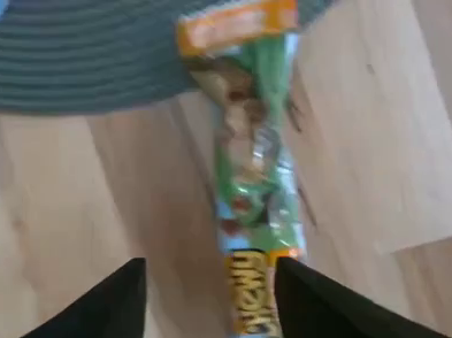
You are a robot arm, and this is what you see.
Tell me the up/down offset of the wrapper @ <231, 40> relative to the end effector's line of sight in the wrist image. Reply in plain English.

Moving 64 mm up aligns it.

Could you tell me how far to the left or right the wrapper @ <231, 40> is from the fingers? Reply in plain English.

9 mm right, roughly.

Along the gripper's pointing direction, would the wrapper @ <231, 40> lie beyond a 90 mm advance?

no

